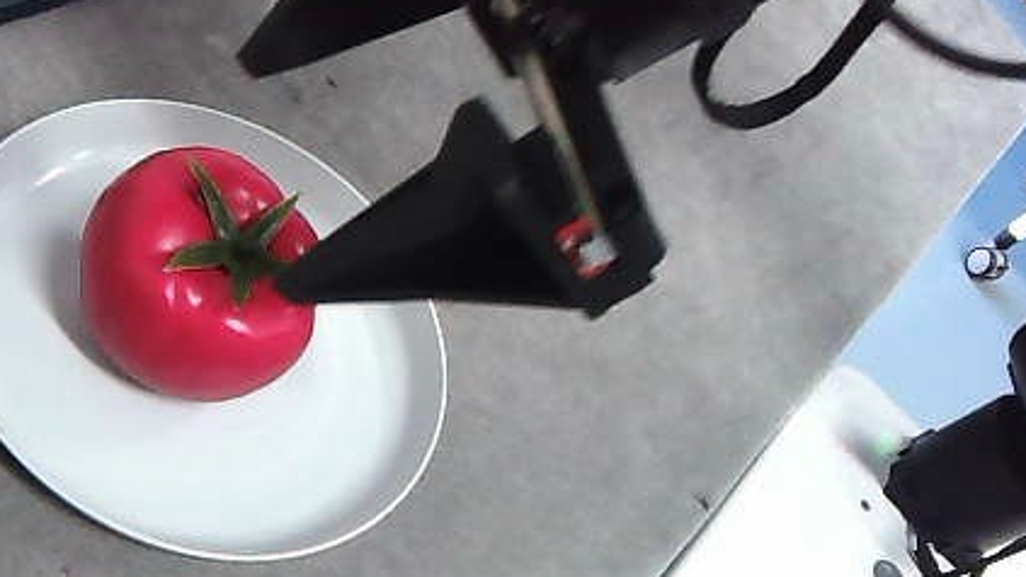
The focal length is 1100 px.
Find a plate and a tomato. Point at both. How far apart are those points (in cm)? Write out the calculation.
Plate: pixel (285, 471), depth ≈ 39.7 cm
Tomato: pixel (187, 233), depth ≈ 35.4 cm
Offset in the image plane ≈ 8.2 cm
Depth offset = 39.7 - 35.4 = 4.3 cm
Total distance = sqrt(offset in the image plane^2 + depth offset^2) = sqrt(8.2^2 + 4.3^2) = 9.3 cm
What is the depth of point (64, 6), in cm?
44.5
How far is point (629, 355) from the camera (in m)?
0.51
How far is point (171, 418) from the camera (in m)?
0.39
